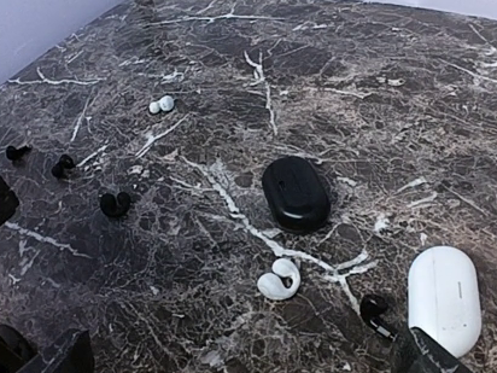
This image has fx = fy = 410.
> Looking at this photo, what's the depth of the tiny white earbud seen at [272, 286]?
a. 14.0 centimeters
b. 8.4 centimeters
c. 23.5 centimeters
c. 23.5 centimeters
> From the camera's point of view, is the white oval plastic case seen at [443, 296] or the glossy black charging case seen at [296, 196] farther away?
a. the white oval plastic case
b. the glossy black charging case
b. the glossy black charging case
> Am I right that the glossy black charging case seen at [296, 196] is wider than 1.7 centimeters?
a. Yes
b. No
a. Yes
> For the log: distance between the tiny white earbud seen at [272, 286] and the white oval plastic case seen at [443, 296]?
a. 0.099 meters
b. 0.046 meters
a. 0.099 meters
